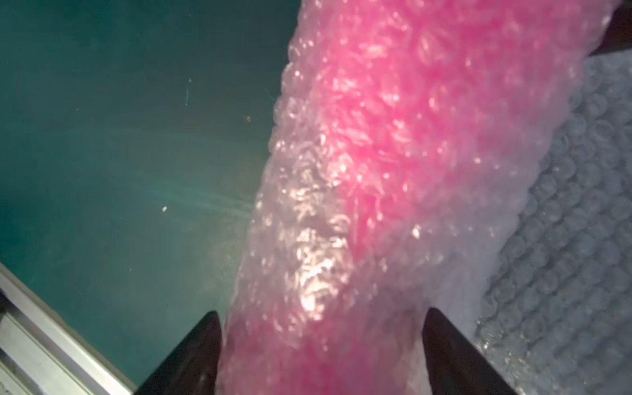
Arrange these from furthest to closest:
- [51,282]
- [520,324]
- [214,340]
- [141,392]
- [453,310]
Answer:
1. [51,282]
2. [520,324]
3. [453,310]
4. [214,340]
5. [141,392]

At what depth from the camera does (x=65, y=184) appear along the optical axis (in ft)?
0.605

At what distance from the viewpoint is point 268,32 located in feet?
0.517

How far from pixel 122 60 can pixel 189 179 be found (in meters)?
0.088

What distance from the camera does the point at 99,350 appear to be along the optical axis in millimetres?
180

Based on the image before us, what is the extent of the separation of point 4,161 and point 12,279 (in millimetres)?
77

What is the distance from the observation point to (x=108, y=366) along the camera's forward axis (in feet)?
0.585

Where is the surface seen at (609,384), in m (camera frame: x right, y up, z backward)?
(0.131, -0.077, -0.130)

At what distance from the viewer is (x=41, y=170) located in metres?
0.188

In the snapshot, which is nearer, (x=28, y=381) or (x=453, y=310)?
(x=453, y=310)

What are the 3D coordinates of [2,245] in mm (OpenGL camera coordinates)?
(-218, -31, -194)

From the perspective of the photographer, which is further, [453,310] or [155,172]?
[155,172]

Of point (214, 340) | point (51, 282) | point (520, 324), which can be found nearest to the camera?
point (214, 340)

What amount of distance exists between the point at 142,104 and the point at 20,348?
174 millimetres

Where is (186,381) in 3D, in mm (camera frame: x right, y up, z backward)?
(-34, -45, -76)

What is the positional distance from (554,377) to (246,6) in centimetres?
24.0

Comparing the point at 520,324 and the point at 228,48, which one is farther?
the point at 228,48

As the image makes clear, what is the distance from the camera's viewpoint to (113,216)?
17.8 centimetres

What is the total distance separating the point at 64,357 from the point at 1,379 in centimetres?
5.4

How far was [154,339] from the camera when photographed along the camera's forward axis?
0.174m

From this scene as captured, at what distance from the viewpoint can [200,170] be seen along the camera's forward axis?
0.166m

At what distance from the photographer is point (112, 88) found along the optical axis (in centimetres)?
17.7

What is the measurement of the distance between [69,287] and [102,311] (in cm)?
2.9
